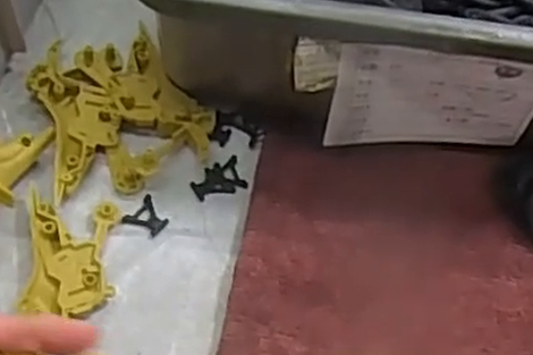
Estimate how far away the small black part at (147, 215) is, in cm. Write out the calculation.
Endpoints: (121, 223), (150, 195)
Actual span ~ 2.2 cm
Span in the image = sqrt((150 - 121)**2 + (223 - 195)**2) = 40 px
Focal length ~ 810 px
Distance from the camera = focal length * actual span / span in the image = 810 * 2.2 / 40 = 44.6 cm
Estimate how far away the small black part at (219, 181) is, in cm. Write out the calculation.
Endpoints: (192, 191), (238, 172)
Actual span ~ 2.7 cm
Span in the image = sqrt((238 - 192)**2 + (191 - 172)**2) = 50 px
Distance from the camera = focal length * actual span / span in the image = 810 * 2.7 / 50 = 43.7 cm
